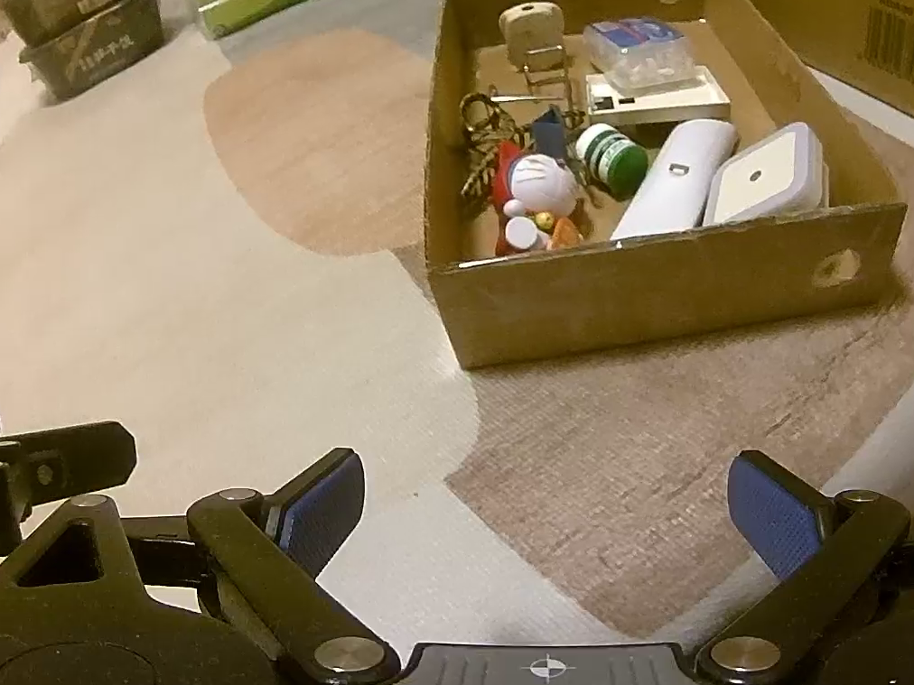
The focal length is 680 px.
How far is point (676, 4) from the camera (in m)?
0.52
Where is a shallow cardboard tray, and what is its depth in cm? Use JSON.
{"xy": [665, 295], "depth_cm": 28.9}
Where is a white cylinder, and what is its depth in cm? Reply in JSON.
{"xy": [675, 192], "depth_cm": 36.0}
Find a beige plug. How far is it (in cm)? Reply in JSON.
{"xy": [533, 26], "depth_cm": 46.9}
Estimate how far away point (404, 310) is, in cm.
34.6
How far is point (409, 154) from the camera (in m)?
0.44
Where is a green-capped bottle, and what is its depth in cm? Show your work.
Position in the image: (609, 148)
Edge pixels: (582, 130), (641, 183)
Apparent size = sqrt((641 - 582)**2 + (183 - 130)**2) = 79 px
Actual size ~ 4.5 cm
Depth = focal length * actual size / apparent size = 680 * 4.5 / 79 = 38.7 cm
